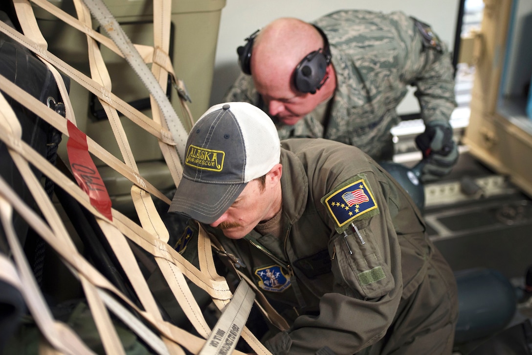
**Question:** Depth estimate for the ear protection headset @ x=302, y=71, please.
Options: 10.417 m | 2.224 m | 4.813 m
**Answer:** 2.224 m

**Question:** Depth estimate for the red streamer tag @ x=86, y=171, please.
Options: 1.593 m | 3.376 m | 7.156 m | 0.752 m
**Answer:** 1.593 m

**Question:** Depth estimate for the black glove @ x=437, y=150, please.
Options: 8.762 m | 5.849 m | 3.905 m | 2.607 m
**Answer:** 2.607 m

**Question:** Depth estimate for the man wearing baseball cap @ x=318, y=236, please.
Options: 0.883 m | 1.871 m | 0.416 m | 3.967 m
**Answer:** 1.871 m

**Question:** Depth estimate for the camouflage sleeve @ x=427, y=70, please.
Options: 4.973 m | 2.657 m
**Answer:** 2.657 m

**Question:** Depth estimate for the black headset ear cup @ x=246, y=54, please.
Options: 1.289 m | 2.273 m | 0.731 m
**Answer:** 2.273 m

